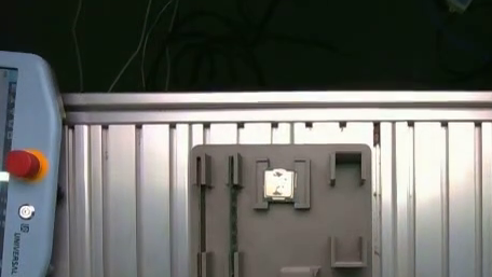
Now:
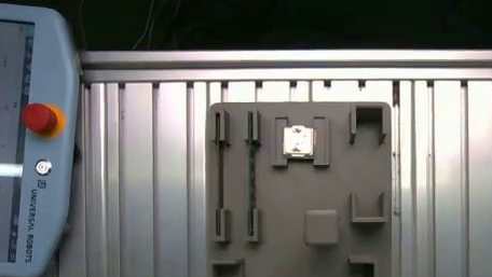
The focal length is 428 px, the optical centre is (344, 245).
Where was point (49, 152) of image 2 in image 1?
[32, 196]
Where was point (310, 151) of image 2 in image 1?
[290, 194]
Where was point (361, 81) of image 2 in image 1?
[342, 122]
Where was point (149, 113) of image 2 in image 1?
[132, 155]
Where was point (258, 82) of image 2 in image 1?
[240, 124]
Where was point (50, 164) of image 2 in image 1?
[33, 208]
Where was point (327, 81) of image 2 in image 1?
[308, 122]
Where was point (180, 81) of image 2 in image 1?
[163, 123]
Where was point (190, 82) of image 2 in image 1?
[172, 124]
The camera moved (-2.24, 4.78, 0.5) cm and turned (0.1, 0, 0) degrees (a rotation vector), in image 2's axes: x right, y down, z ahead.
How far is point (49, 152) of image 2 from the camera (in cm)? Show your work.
Match in image 1: (32, 196)
Lens distortion: small
With the camera's turn undone = (32, 196) rotated by (-0.1, 0, 0) degrees = (32, 197)
Parallax in y = 197 - 152 = 45 px
Pixels from centre = 197 - 245 = -48 px
Depth = (focal length * move down - pixels from centre * move ahead) / parallax = (428 * 4.78 - (-48) * 0.5) / 45 = (2045.84 - (-24)) / 45 = 2069.84 / 45 = 46.0 cm
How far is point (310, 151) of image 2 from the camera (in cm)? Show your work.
Match in image 1: (290, 194)
Lens distortion: small
With the camera's turn undone = (290, 194) rotated by (-0.1, 0, 0) degrees = (290, 195)
Parallax in y = 195 - 151 = 44 px
Pixels from centre = 195 - 245 = -50 px
Depth = (focal length * move down - pixels from centre * move ahead) / parallax = (428 * 4.78 - (-50) * 0.5) / 44 = (2045.84 - (-25)) / 44 = 2070.84 / 44 = 47.1 cm
